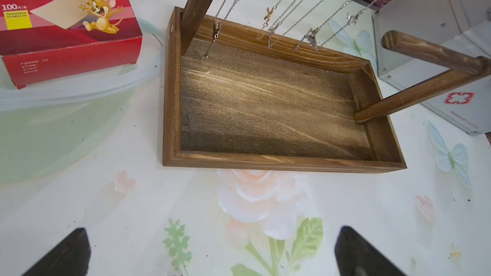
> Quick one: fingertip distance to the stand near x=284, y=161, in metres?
0.164
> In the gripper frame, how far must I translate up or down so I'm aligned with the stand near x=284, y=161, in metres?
0.072 down
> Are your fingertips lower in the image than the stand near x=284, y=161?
yes
